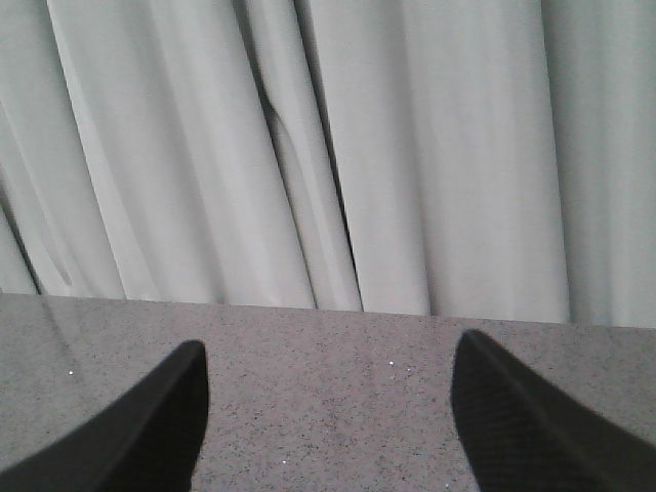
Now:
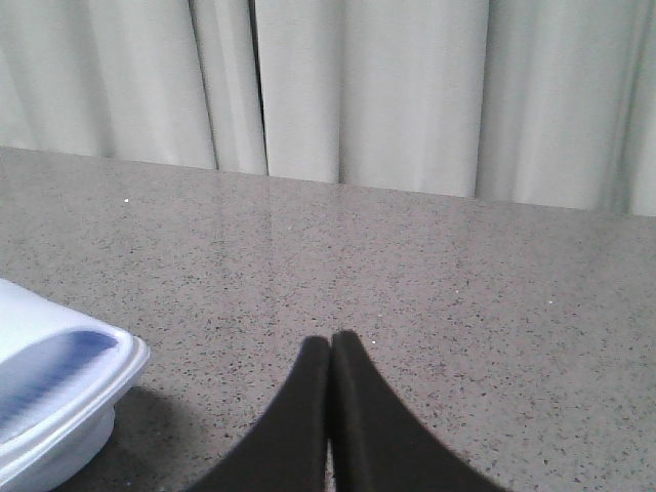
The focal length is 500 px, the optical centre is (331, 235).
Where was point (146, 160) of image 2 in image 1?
[253, 303]
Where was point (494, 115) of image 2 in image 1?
[578, 244]
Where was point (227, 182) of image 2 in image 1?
[327, 324]
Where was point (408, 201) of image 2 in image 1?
[503, 333]
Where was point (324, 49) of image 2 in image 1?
[403, 202]
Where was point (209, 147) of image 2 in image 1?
[307, 289]
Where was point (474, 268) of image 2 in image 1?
hidden
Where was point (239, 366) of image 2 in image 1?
out of view
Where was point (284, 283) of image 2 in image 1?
[396, 449]
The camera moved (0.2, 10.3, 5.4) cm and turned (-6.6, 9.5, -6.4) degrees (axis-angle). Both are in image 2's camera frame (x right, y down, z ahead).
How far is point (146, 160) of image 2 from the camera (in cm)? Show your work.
In image 1: (253, 303)
Lens distortion: small
Corrected for the turn = (253, 303) rotated by (6.6, -9.5, 6.4) degrees = (162, 232)
Shift in y = 232 - 160 = 72 px
Pixels from centre = 232 - 235 = -3 px
Depth = (focal length × move down - pixels from centre × move ahead) / shift = (500 × 10.3 - (-3) × 5.4) / 72 = (5150 - (-16.2)) / 72 = 5166.2 / 72 = 71.8 cm
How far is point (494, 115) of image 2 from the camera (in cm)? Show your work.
In image 1: (578, 244)
Lens distortion: small
Corrected for the turn = (578, 244) rotated by (6.6, -9.5, 6.4) degrees = (483, 209)
Shift in y = 209 - 115 = 94 px
Pixels from centre = 209 - 235 = -26 px
Depth = (focal length × move down - pixels from centre × move ahead) / shift = (500 × 10.3 - (-26) × 5.4) / 94 = (5150 - (-140.4)) / 94 = 5290.4 / 94 = 56.3 cm
